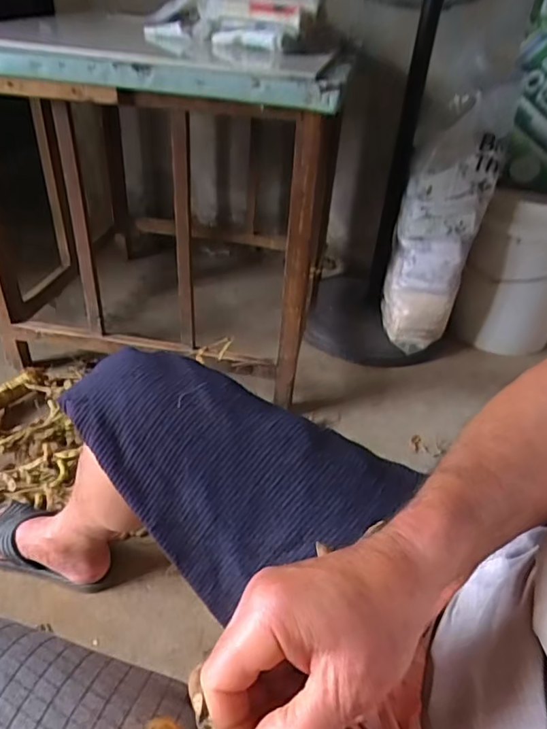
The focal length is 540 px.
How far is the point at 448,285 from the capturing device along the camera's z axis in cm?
123.8

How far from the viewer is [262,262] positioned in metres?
1.745

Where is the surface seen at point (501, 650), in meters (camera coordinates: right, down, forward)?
(0.133, 0.167, 0.316)

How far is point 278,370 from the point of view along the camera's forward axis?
1.050m

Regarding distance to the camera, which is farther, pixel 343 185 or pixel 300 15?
pixel 343 185

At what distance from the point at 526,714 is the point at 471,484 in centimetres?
12.2

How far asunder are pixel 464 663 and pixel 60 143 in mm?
1091

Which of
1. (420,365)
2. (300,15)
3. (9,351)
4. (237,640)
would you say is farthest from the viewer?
(420,365)

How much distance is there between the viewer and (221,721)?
25.0cm

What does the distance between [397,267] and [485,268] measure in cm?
24.4

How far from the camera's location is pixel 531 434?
13.09 inches

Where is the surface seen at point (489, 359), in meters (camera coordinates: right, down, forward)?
(0.548, -0.013, 1.377)

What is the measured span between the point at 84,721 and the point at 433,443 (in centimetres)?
91.9

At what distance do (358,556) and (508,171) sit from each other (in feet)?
4.014

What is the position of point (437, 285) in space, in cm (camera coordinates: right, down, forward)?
(37.4, -17.9, 123.8)

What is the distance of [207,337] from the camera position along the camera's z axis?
1.433m

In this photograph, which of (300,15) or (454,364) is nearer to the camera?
(300,15)

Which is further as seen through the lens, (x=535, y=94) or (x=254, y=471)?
(x=535, y=94)

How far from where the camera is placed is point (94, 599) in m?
0.783

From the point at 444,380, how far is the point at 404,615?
3.666 feet

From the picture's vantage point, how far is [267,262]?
1744mm

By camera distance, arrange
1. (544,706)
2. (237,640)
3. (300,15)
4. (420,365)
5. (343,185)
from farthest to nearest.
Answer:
(343,185) > (420,365) > (300,15) > (544,706) > (237,640)

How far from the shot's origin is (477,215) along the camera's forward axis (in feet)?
3.831
